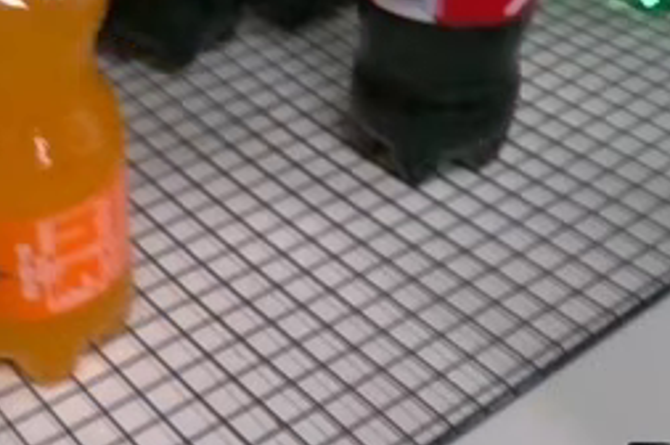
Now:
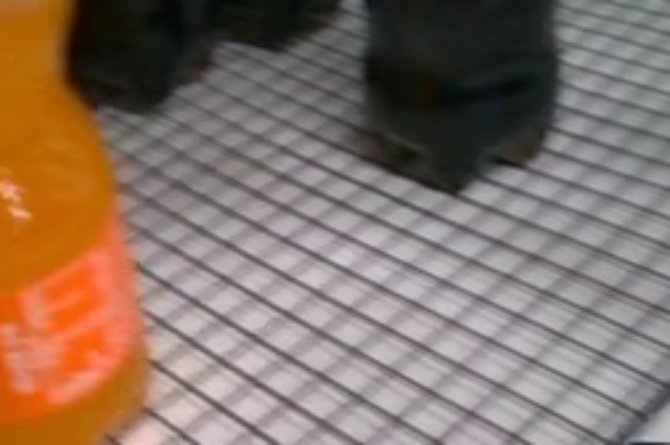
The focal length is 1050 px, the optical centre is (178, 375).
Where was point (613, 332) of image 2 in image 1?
[510, 321]
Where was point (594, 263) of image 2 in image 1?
[511, 262]
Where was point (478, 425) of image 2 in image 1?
[384, 378]
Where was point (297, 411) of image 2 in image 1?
[245, 346]
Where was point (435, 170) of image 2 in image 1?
[399, 163]
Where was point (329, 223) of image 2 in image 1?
[303, 195]
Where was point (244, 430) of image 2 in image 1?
[200, 354]
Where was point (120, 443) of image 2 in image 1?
[100, 350]
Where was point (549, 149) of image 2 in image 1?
[501, 159]
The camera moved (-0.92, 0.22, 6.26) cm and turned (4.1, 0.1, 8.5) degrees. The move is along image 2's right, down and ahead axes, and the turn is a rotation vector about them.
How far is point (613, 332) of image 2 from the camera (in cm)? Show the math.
Same point in image 1: (510, 321)
Lens distortion: small
With the camera's turn undone = (510, 321) rotated by (-4.1, -0.1, -8.5) degrees = (501, 348)
Shift in x = 501 - 613 = -112 px
Pixels from centre = 501 - 178 = 323 px
Depth = (focal length * move right - pixels from centre * move ahead) / shift = (1050 * (-0.92) - 323 * 6.26) / (-112) = (-966 - 2021.98) / (-112) = -2987.98 / (-112) = 26.7 cm
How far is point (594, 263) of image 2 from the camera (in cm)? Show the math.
Same point in image 1: (511, 262)
Lens distortion: small
With the camera's turn undone = (511, 262) rotated by (-4.1, -0.1, -8.5) degrees = (492, 290)
Shift in x = 492 - 594 = -102 px
Pixels from centre = 492 - 178 = 314 px
Depth = (focal length * move right - pixels from centre * move ahead) / shift = (1050 * (-0.92) - 314 * 6.26) / (-102) = (-966 - 1965.64) / (-102) = -2931.64 / (-102) = 28.7 cm
